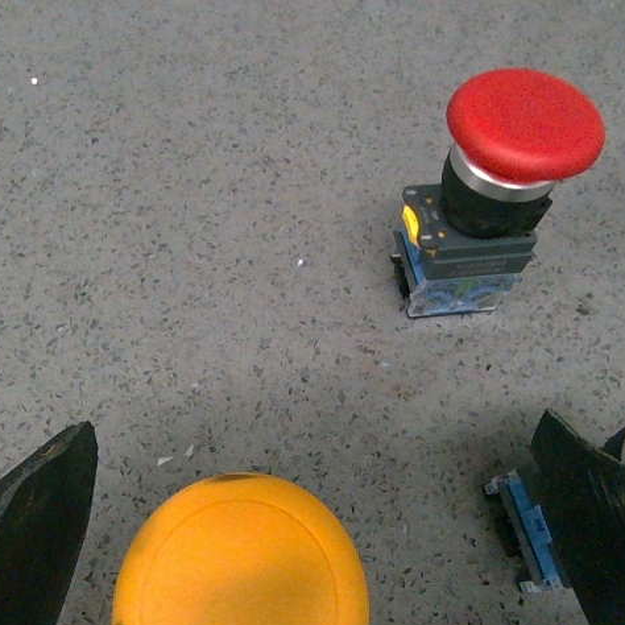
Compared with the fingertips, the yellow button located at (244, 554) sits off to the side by 1.1 cm to the left.
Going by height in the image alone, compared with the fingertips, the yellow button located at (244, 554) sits lower.
